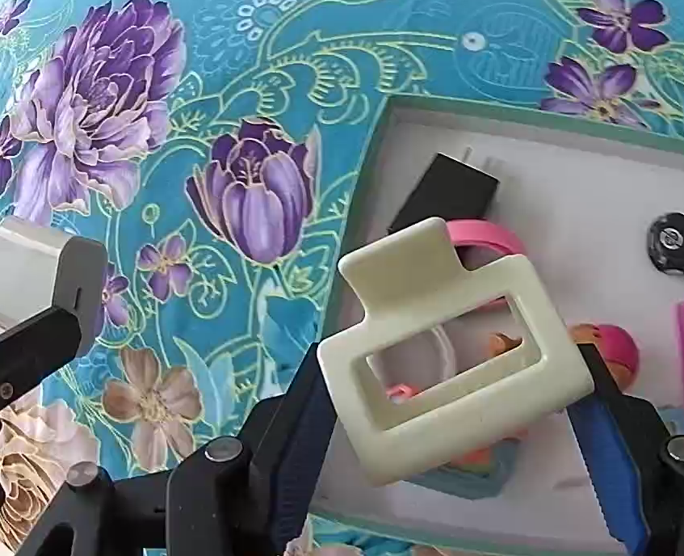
Between the spot at pixel x=505, y=314 and the spot at pixel x=77, y=208, what's closest to the camera? Use a full sentence.

Out of the spot at pixel x=505, y=314 and the spot at pixel x=77, y=208, closest to the camera is the spot at pixel x=505, y=314.

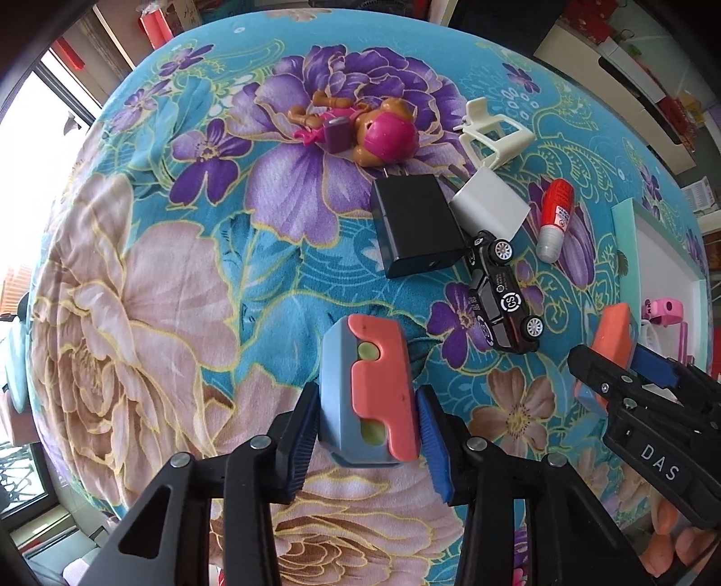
Between the spot at pixel x=458, y=434 and the spot at pixel x=414, y=158, what's closest to the camera? Use a full sentence.

Out of the spot at pixel x=458, y=434 and the spot at pixel x=414, y=158, closest to the camera is the spot at pixel x=458, y=434.

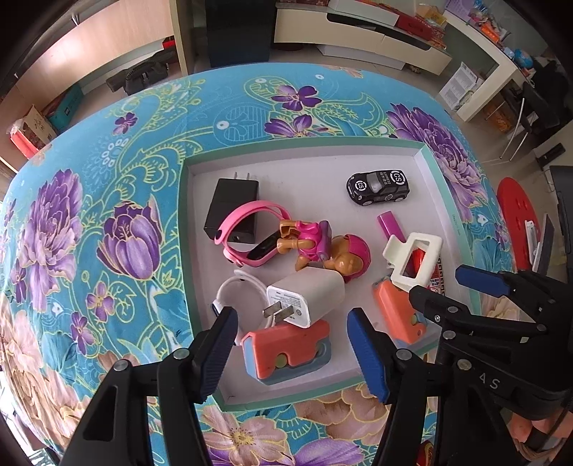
Between the spot at pixel x=133, y=394 and the spot at pixel x=476, y=220, what's closest to the camera? Use a full sentence.

Out of the spot at pixel x=133, y=394 and the spot at pixel x=476, y=220, closest to the camera is the spot at pixel x=133, y=394.

